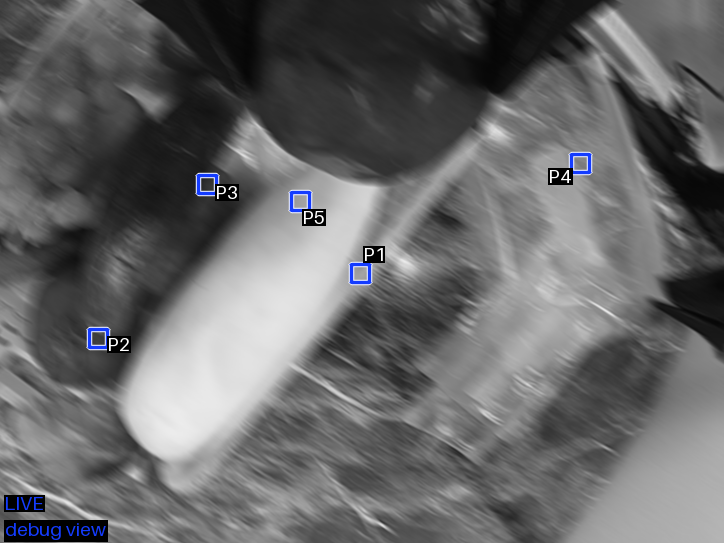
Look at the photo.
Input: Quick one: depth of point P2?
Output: Approx. 17.7 cm
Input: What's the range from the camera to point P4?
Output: Approx. 33.9 cm
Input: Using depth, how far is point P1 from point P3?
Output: Approx. 9.8 cm
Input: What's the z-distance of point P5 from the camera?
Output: Approx. 17.7 cm
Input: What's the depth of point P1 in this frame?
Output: Approx. 20.2 cm
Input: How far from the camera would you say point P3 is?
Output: Approx. 19.8 cm
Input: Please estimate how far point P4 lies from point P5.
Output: Approx. 30.0 cm
